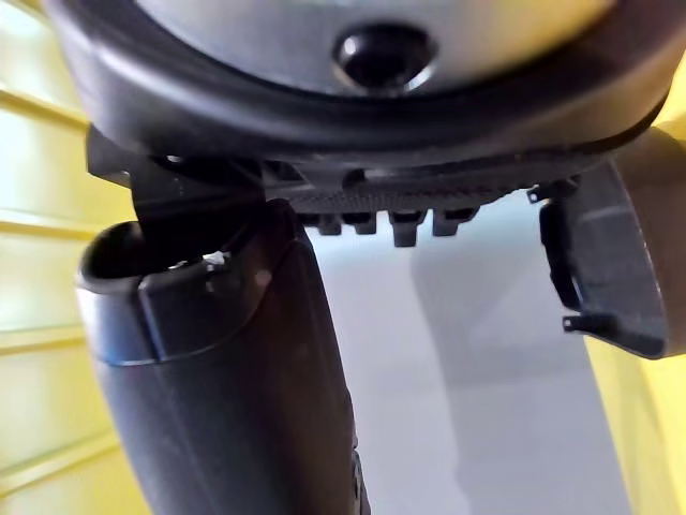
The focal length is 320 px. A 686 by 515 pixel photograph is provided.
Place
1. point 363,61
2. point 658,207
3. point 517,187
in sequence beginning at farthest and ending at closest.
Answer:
point 658,207, point 517,187, point 363,61

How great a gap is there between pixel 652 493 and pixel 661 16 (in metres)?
0.361

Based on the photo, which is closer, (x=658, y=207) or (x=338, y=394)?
(x=338, y=394)

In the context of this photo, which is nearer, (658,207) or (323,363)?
(323,363)

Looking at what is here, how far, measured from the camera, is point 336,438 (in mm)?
78

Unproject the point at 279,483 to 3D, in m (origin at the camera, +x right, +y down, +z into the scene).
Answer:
(-0.015, 0.046, 0.068)

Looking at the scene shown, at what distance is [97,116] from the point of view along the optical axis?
2.38 inches

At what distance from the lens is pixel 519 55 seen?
0.050m

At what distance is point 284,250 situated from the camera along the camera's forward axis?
0.231ft

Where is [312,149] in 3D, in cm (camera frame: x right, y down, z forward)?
(-0.7, -2.0, 5.7)

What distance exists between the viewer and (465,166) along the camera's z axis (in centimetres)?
6.3

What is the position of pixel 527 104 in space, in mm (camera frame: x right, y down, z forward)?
(29, -26, 52)

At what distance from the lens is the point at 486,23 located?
0.046 m

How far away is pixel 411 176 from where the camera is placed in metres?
0.067

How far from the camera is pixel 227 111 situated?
0.053 meters

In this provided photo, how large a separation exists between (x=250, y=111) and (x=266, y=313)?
36 millimetres

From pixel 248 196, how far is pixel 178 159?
0.049 ft

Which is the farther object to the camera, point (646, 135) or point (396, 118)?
point (646, 135)

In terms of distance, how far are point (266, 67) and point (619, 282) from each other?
0.218 meters

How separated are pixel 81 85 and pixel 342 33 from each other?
46 mm

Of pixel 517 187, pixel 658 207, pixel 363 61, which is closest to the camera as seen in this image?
pixel 363 61

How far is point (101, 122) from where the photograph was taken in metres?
0.061
